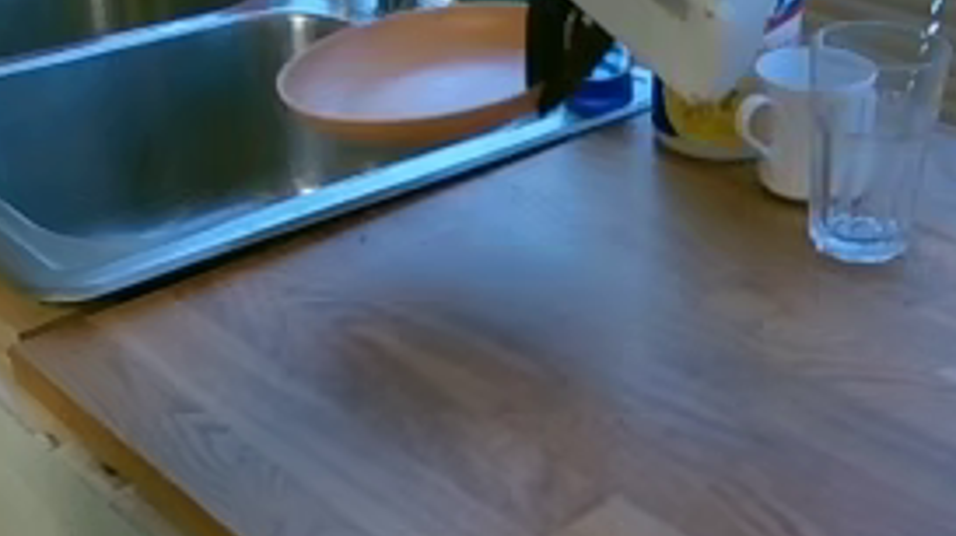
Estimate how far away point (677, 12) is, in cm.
68.7
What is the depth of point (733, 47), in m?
0.680
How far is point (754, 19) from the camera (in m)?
0.680
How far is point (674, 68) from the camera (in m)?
0.705
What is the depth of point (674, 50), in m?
0.699
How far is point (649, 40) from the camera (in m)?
0.706
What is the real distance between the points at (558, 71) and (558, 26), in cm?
2.8
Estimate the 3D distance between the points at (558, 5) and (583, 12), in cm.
1.8
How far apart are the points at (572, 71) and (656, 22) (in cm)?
9.0
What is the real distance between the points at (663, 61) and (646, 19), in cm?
2.3
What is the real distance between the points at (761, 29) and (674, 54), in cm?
4.6
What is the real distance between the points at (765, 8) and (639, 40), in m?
0.069
